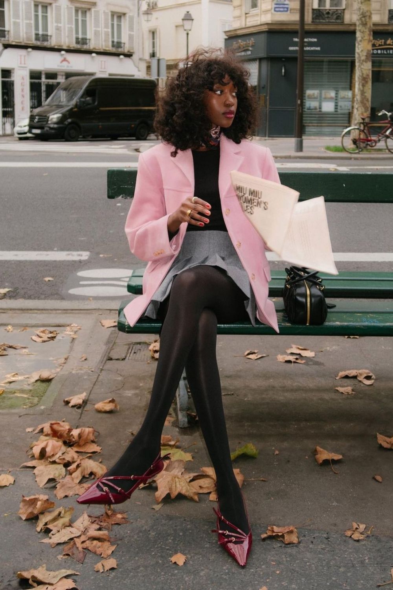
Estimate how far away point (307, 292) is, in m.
3.072
